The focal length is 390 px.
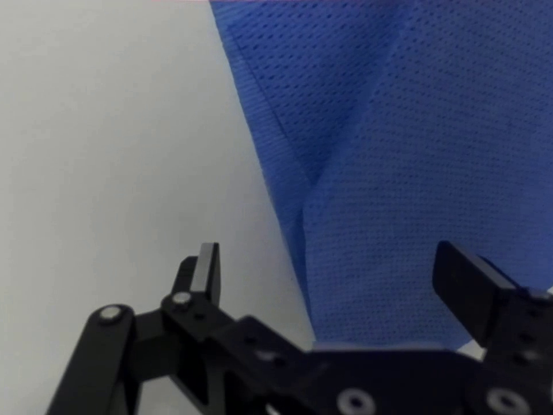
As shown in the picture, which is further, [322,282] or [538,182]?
[538,182]

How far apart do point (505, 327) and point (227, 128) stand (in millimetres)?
109

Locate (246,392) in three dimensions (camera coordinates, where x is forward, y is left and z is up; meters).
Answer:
(0.083, 0.006, -0.039)

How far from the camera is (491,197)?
22.0 cm

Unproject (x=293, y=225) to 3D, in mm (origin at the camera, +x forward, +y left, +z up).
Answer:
(177, -7, -8)

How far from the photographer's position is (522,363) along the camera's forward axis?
0.088 meters

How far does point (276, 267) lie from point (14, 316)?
0.108 metres

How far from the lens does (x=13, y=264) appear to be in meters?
0.135

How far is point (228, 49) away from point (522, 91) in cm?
14.9

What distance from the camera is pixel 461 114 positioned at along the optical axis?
190mm

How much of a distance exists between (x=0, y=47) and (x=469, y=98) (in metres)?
0.188

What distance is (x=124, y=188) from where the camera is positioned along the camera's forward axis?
14.3 centimetres

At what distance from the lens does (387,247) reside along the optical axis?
202 mm

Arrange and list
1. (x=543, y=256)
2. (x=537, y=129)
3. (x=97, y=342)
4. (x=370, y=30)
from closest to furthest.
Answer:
(x=97, y=342) < (x=370, y=30) < (x=537, y=129) < (x=543, y=256)

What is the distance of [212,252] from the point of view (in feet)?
0.472

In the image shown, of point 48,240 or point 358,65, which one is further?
point 358,65

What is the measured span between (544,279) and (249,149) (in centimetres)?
23.0

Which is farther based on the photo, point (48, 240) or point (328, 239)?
point (328, 239)

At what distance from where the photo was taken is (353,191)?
0.180 metres

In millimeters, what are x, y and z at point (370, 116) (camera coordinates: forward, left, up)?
(169, -39, 38)

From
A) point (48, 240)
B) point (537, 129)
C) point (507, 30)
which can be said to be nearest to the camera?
point (48, 240)

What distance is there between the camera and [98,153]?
135 mm

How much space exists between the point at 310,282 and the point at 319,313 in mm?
23
